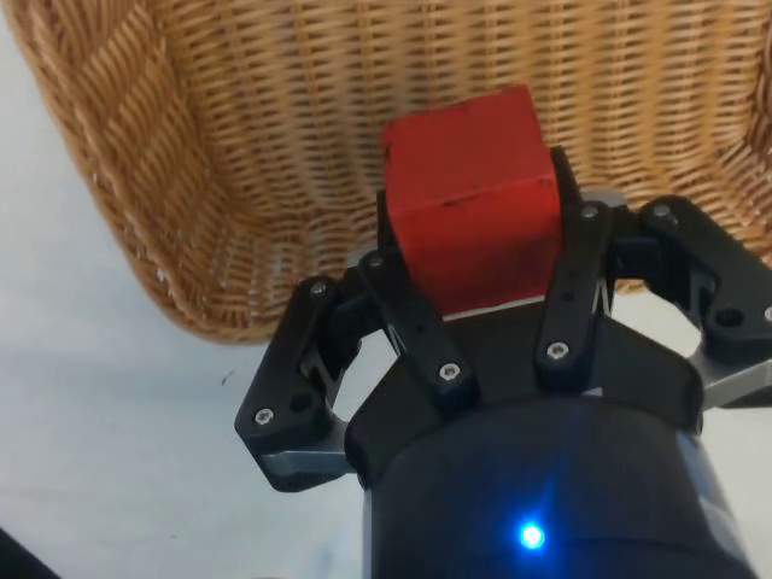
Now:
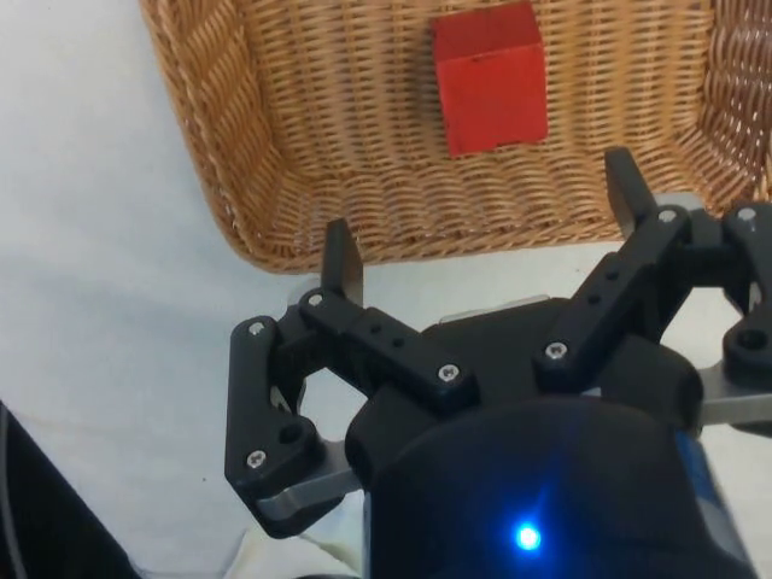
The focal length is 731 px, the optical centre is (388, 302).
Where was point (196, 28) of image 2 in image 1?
[95, 52]
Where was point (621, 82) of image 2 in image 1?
[652, 92]
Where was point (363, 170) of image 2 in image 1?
[331, 208]
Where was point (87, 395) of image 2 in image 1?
[25, 459]
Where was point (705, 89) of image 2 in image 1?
[757, 97]
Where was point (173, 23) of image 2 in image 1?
[57, 52]
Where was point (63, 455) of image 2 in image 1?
[7, 520]
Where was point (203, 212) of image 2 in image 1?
hidden
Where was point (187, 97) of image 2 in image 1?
[89, 145]
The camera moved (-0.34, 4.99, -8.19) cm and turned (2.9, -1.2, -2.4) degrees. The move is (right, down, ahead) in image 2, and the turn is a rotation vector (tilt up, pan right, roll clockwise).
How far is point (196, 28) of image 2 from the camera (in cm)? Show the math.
In image 1: (95, 52)
Lens distortion: small
Without the rotation = (95, 52) rotated by (-2.9, 1.2, 2.4) degrees = (127, 83)
Shift in x = 127 - 196 = -69 px
Pixels from centre = 127 - 388 = -261 px
Depth = (focal length · move right - pixels from centre · move ahead) / shift = (731 · (-0.34) - (-261) · (-8.19)) / (-69) = (-248.54 - 2137.59) / (-69) = -2386.13 / (-69) = 34.6 cm
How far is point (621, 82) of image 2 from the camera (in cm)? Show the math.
In image 1: (652, 92)
Lens distortion: small
Without the rotation = (652, 92) rotated by (-2.9, 1.2, 2.4) degrees = (674, 141)
Shift in y = 141 - 82 = 59 px
Pixels from centre = 141 - 302 = -161 px
Depth = (focal length · move down - pixels from centre · move ahead) / shift = (731 · 4.99 - (-161) · (-8.19)) / 59 = (3647.69 - 1318.59) / 59 = 2329.1 / 59 = 39.5 cm
